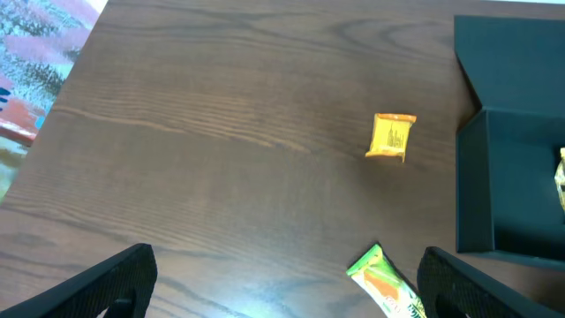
Which side of the yellow Apollo packet @ [393, 124] do I put my fingers on to slide it closer to the gripper, right or left, in the camera view?
[A] right
[B] left
Answer: [A]
In photo terms, if a rope tied to the green packet @ [372, 272] is pulled leftwards, does the green packet @ [372, 272] move toward the centre or away from the centre?
[A] away from the centre
[B] toward the centre
Answer: [B]
With the camera's leftward direction counted as positive, is the sideways correction the gripper needs to line up with the green packet @ [372, 272] positive or negative?
[A] negative
[B] positive
Answer: [A]
